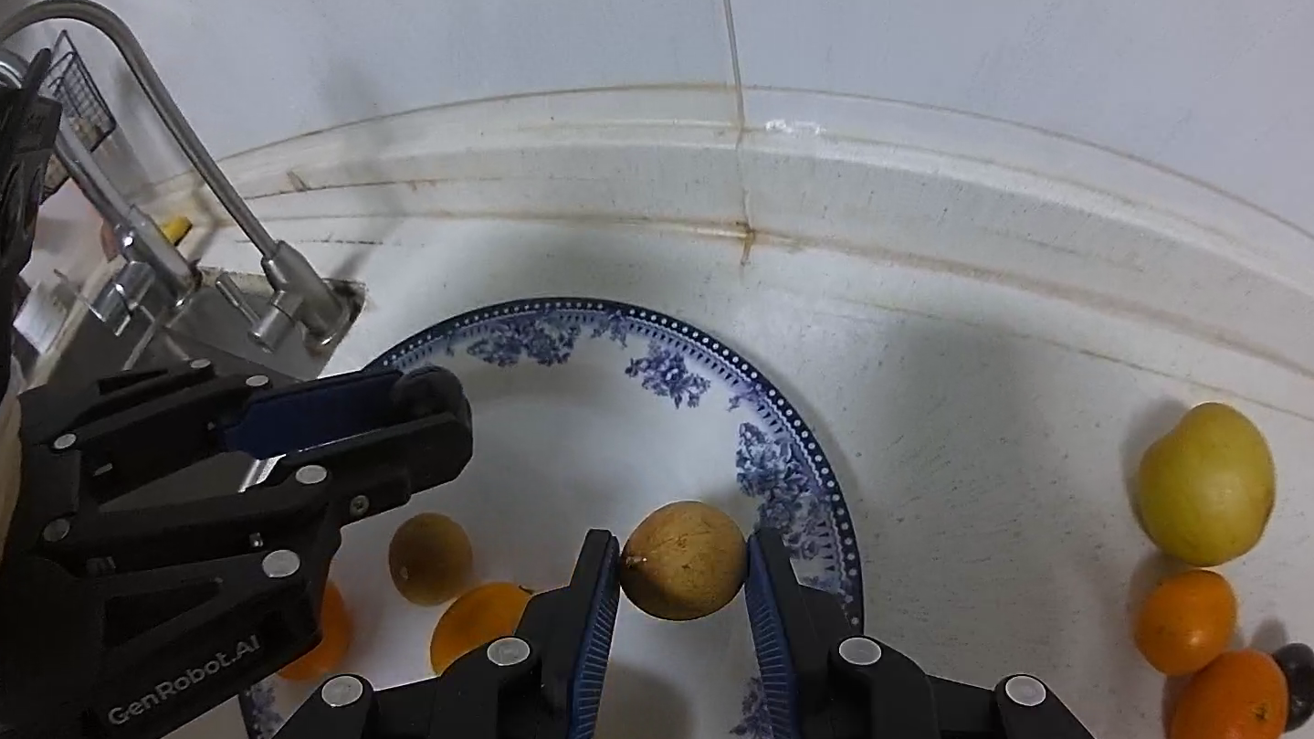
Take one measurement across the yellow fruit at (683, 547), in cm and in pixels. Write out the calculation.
Real span ≈ 2.4 cm
Edge pixels: (683, 501), (683, 619)
Span in pixels = 619 - 501 = 118 px
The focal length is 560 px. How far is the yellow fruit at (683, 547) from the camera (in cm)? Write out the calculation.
Depth = focal length * real span / span in pixels = 560 * 2.4 / 118 = 11.4 cm
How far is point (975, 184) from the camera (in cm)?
17.1
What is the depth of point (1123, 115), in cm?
13.0
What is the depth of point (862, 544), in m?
0.152
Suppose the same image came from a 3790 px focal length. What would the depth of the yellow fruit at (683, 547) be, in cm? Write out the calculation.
Depth = focal length * real span / span in pixels = 3790 * 2.4 / 118 = 77.1 cm
